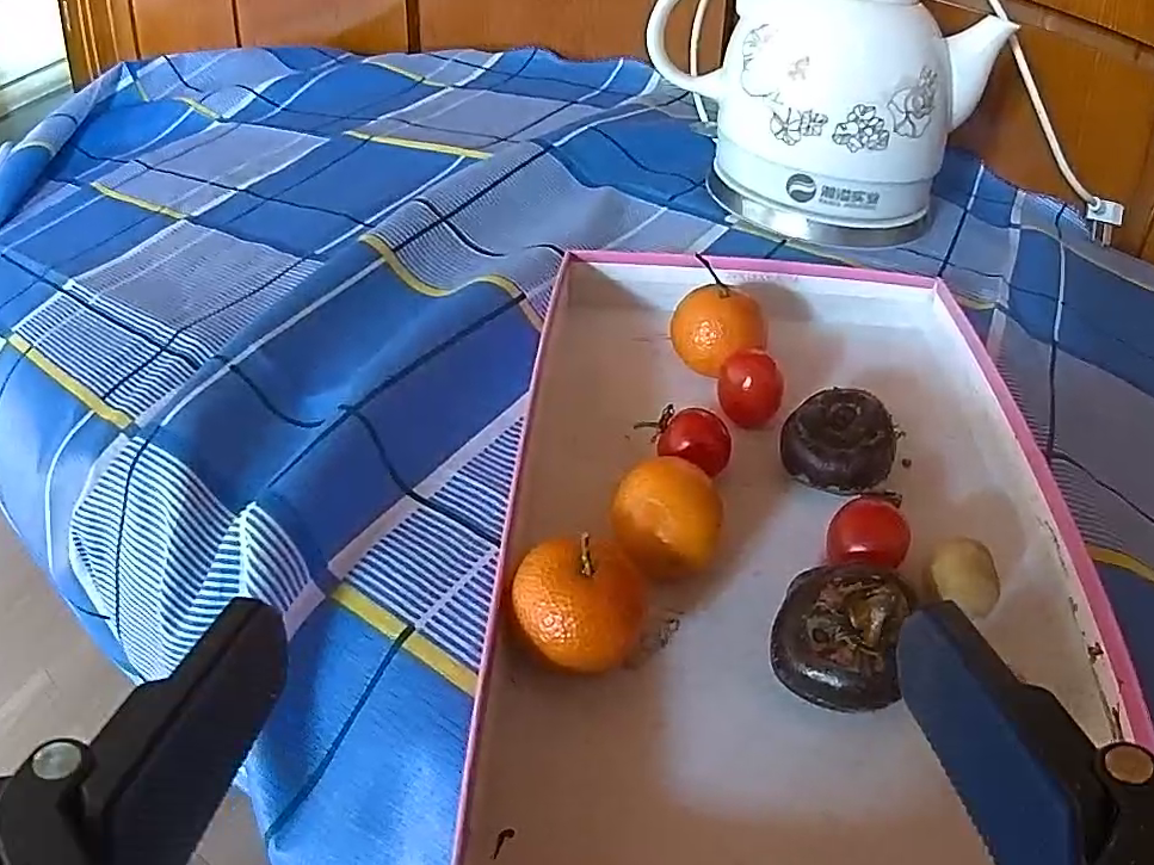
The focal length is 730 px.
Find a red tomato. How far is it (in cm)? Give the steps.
Pixel: (752, 382)
Opposite edges: (750, 348), (750, 427)
Apparent size = 427 - 348 = 79 px
Physical size ≈ 3.0 cm
Depth = focal length · physical size / apparent size = 730 · 3.0 / 79 = 27.7 cm
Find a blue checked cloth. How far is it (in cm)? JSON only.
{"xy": [288, 360], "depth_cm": 30.2}
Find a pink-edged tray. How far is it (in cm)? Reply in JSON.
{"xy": [679, 840], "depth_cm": 16.1}
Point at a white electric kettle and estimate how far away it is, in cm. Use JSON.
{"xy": [838, 92], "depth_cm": 36.6}
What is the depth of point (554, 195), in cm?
44.6
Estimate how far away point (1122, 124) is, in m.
0.436
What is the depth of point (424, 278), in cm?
37.2
